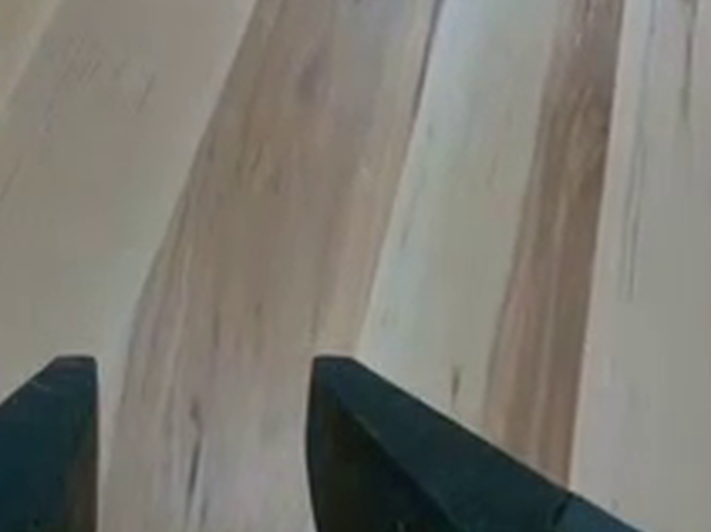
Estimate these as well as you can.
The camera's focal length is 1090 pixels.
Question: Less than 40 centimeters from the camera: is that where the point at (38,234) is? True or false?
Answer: true

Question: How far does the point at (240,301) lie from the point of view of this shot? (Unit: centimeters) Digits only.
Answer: 22.1

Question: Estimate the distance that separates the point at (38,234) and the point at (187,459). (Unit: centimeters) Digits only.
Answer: 5.6

